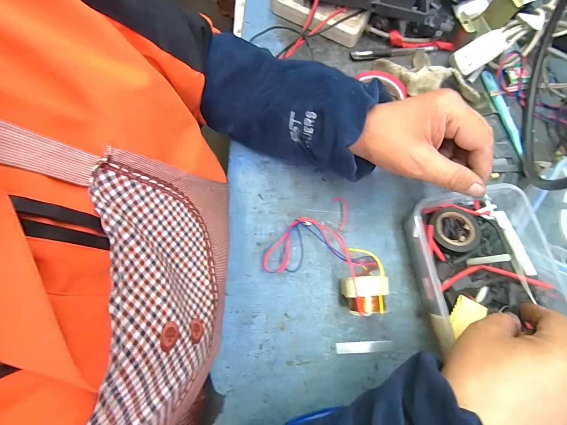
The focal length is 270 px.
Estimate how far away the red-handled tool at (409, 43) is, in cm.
42.7
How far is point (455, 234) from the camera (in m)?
0.31
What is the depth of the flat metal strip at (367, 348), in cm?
31.6
